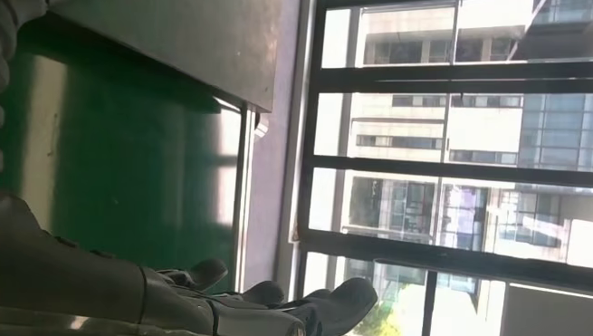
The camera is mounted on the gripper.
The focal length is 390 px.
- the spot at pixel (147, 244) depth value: 51.0 centimetres
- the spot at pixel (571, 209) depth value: 220.3 centimetres
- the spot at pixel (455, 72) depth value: 247.3 centimetres
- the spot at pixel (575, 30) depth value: 229.0 centimetres
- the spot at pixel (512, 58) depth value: 239.4 centimetres
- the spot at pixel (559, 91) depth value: 229.7 centimetres
